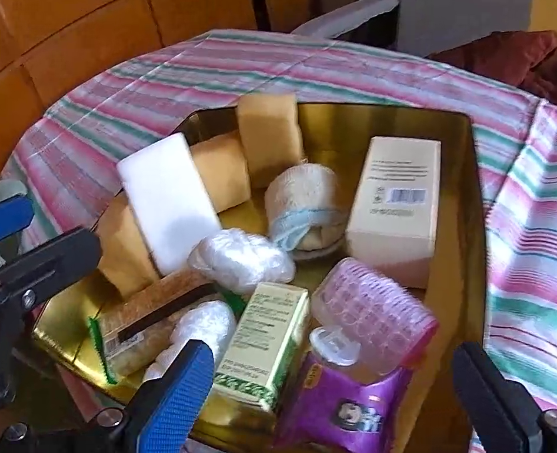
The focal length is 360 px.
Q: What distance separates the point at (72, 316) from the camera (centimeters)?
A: 24.4
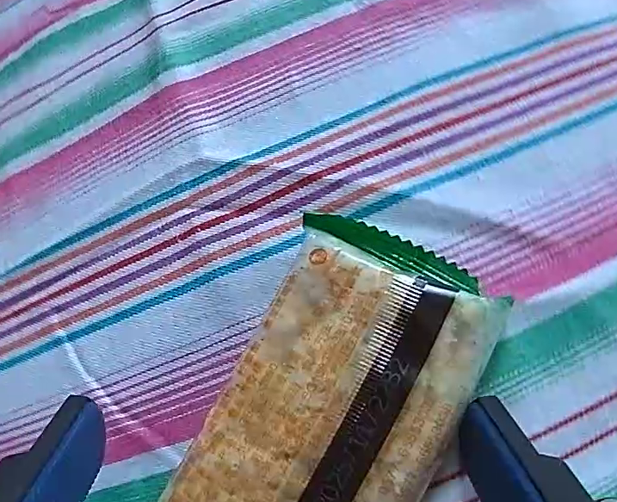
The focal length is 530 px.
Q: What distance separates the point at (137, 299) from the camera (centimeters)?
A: 14.6
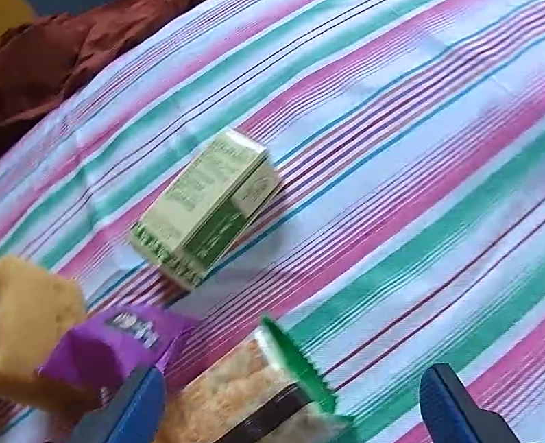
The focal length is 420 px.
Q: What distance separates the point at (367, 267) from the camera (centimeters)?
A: 17.4
